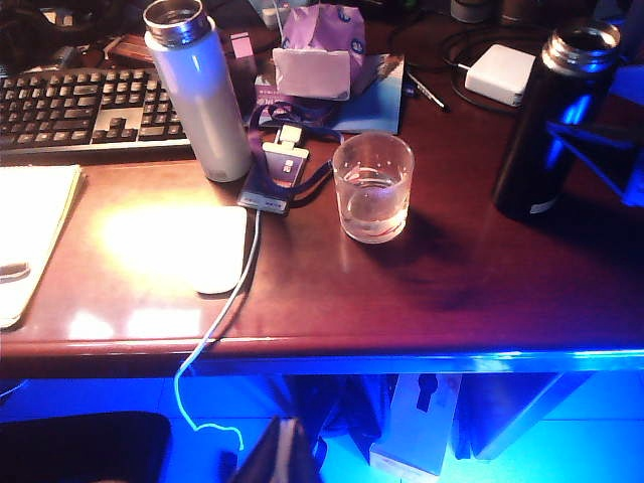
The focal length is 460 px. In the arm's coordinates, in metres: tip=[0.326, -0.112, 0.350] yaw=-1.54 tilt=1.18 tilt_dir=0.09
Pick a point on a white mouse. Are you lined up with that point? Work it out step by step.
White mouse: at (216, 248)
Spot straight below the gripper: below the image
Error right in the image ≈ -0.156 m
Error up in the image ≈ 0.271 m
Image right, in the arm's axes = (cos(yaw), sin(yaw)) = (cos(-1.54), sin(-1.54)) = (0.031, -1.000)
Image up, in the arm's axes = (-sin(yaw), cos(yaw)) = (1.000, 0.031)
Move = error right × image right + error up × image up = -0.156 × (0.031, -1.000) + 0.271 × (1.000, 0.031) = (0.266, 0.164) m
New position = tip + move = (0.326, -0.112) + (0.266, 0.164) = (0.592, 0.052) m
Distance to move = √(0.266² + 0.164²) = 0.312 m
Lined up (within 0.02 m)? 0.312 ≥ 0.02, so no
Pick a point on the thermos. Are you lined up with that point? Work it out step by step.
Thermos: at (547, 130)
Spot straight below the gripper: below the image
Error right in the image ≈ 0.171 m
Error up in the image ≈ 0.301 m
Image right, in the arm's axes = (cos(yaw), sin(yaw)) = (cos(-1.54), sin(-1.54)) = (0.031, -1.000)
Image up, in the arm's axes = (-sin(yaw), cos(yaw)) = (1.000, 0.031)
Move = error right × image right + error up × image up = 0.171 × (0.031, -1.000) + 0.301 × (1.000, 0.031) = (0.306, -0.162) m
New position = tip + move = (0.326, -0.112) + (0.306, -0.162) = (0.632, -0.274) m
Distance to move = √(0.306² + (-0.162)²) = 0.346 m
Lined up (within 0.02 m)? 0.346 ≥ 0.02, so no
